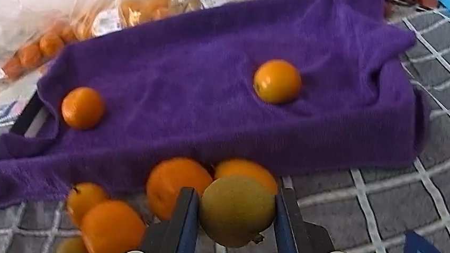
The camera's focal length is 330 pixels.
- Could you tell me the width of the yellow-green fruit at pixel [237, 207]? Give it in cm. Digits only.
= 2.5
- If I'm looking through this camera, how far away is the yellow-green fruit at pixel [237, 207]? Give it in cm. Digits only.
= 10.2
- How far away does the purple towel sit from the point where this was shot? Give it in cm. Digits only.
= 30.3
